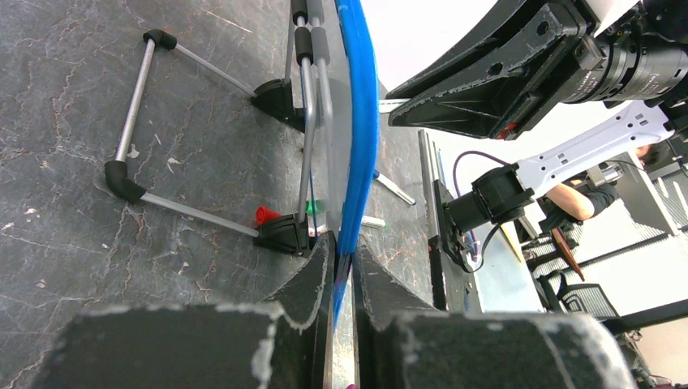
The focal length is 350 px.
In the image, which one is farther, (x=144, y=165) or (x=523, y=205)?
(x=523, y=205)

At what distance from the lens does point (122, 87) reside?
228 mm

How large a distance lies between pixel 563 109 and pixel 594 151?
0.36m

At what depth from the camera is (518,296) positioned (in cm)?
81.6

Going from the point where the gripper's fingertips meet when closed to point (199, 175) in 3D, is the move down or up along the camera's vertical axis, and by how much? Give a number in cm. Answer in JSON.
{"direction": "up", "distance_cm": 3.3}

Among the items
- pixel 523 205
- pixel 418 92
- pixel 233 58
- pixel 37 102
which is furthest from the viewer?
pixel 523 205

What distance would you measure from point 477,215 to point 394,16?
444mm

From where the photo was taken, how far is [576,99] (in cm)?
25.1

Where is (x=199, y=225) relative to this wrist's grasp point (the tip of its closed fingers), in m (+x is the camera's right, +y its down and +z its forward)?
(-0.094, 0.001, 0.076)

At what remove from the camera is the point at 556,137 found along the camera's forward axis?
2.781ft

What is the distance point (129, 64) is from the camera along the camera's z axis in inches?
9.48

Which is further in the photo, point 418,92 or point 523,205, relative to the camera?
point 523,205

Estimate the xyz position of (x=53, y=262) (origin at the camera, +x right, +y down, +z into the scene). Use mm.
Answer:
(-132, 29, 155)

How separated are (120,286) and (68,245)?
1.17 inches

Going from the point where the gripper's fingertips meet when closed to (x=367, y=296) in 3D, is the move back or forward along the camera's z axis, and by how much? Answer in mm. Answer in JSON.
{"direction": "back", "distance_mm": 68}

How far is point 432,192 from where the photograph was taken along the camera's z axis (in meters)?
0.66

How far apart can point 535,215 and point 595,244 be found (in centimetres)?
185.5

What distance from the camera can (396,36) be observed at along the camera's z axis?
752 mm

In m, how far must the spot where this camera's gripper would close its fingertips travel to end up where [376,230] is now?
0.27

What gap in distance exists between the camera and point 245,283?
23.2cm

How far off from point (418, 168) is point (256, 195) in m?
0.45

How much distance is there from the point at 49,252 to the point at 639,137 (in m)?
0.63

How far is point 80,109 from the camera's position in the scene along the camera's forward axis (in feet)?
0.65

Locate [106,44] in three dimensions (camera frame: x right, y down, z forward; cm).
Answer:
(-16.4, -10.2, 23.4)

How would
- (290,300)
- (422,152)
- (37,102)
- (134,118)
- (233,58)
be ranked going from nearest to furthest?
(290,300), (37,102), (134,118), (233,58), (422,152)

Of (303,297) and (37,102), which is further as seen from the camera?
(37,102)

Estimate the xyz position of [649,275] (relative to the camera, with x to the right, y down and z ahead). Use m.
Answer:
(2.385, 0.636, 2.769)
